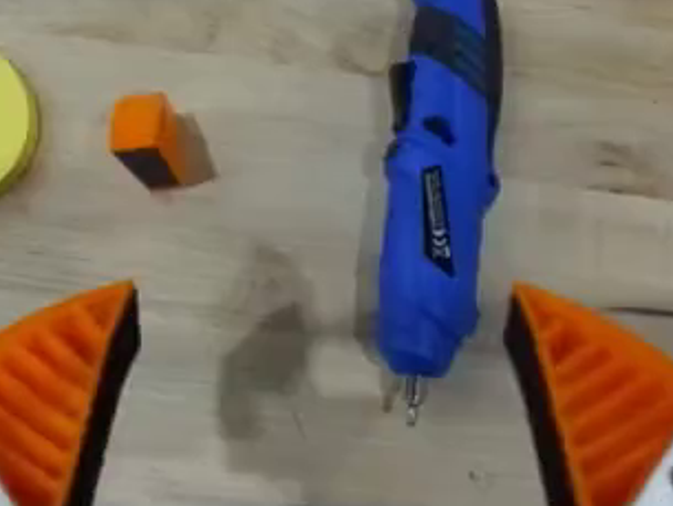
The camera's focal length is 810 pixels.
Work out how far the spot at (188,275) is from the camera's viewpoint.
41.2 centimeters from the camera.
Tell me how far into the scene the spot at (332,32) sits, measured from the camera.
Somewhere near 43.2 centimeters.
How far away from the viewer does the spot at (411,45) sit?
The depth is 40.4 centimeters.
How far is it from the spot at (411,45) over to the spot at (376,29)?
3.6 centimeters or so.
